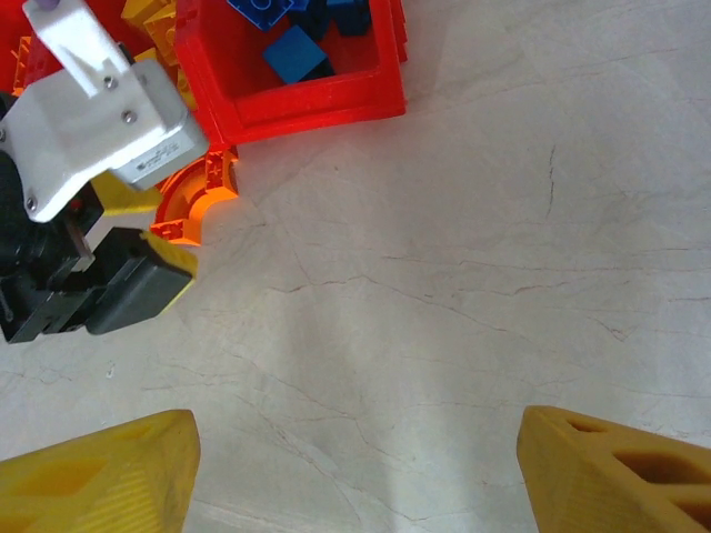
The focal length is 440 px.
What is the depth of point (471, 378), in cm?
24.4
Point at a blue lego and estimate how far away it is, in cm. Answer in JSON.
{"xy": [294, 56], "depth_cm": 28.2}
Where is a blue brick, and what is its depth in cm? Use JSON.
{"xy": [351, 28], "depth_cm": 30.1}
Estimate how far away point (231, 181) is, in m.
0.31
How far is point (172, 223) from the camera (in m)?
0.31
